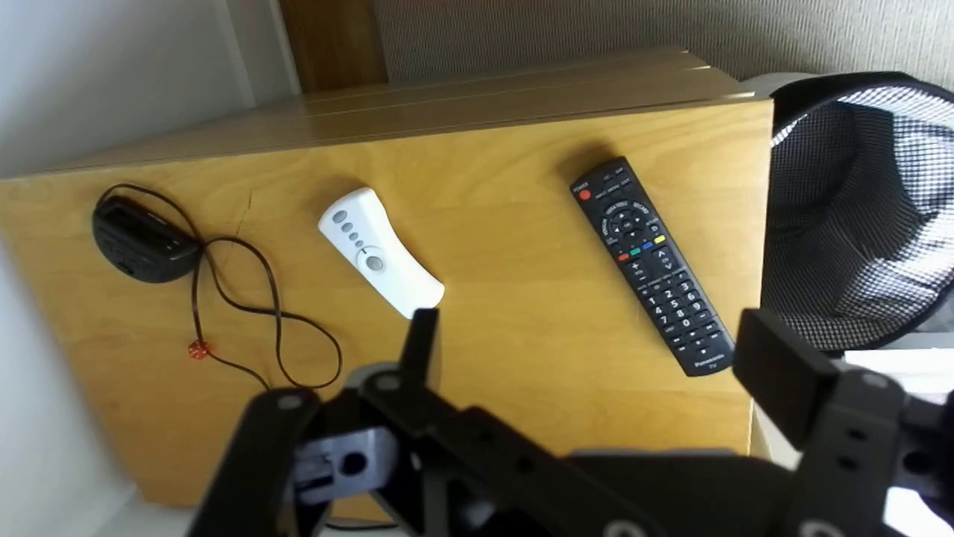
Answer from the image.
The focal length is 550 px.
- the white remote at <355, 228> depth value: 48.9 centimetres
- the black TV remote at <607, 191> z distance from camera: 43.6 centimetres
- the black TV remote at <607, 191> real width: 4.8 centimetres
